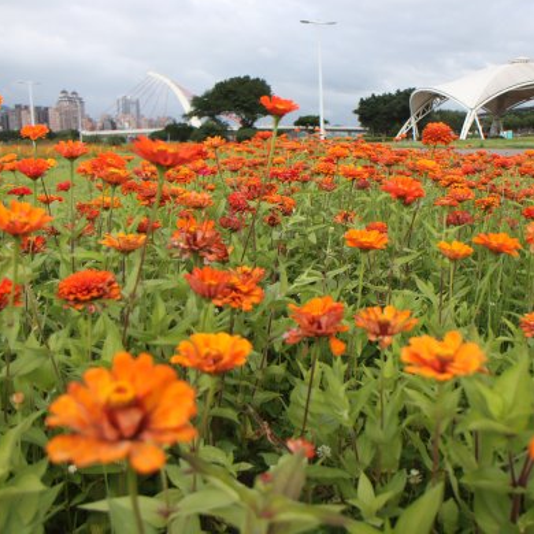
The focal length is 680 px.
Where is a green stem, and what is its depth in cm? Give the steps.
Position in the image: (310, 388)
Opposite edges: (301, 436), (316, 344)
Apparent size = √((316 - 301)² + (436 - 344)²) = 93 px
True size ≈ 7.0 cm
Depth = focal length × true size / apparent size = 680 × 7.0 / 93 = 51.2 cm
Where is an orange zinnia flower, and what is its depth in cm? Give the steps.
Position in the image: (122, 415)
Opposite edges: (47, 445), (193, 396)
Apparent size = √((193 - 47)² + (445 - 396)²) = 154 px
True size ≈ 7.1 cm
Depth = focal length × true size / apparent size = 680 × 7.1 / 154 = 31.4 cm
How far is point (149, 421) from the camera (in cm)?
31.8
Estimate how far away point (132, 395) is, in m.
0.314
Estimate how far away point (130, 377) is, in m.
0.325
